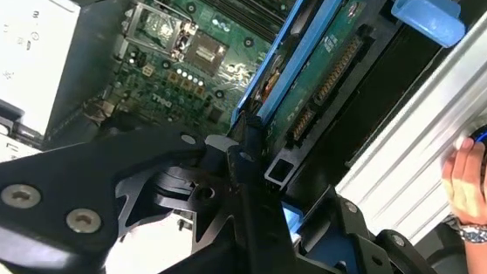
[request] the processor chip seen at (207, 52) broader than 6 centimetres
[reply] No
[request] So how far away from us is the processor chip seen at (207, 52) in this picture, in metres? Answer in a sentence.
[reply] The depth of the processor chip seen at (207, 52) is 0.416 metres.
